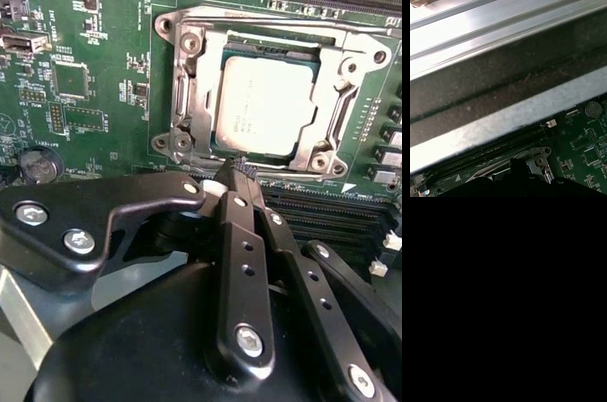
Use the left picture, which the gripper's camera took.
- The cpu cover at 328,132 is less than 10 inches from camera, true? (Y/N)
- Y.
- delta depth pixel 23,370 vs pixel 90,276?
- The camera's distance to pixel 23,370 is greater than its distance to pixel 90,276 by 2.6 inches.
- If I'm looking through this camera, how far away is pixel 397,373?
- Pixel 397,373 is at a depth of 3.2 inches.
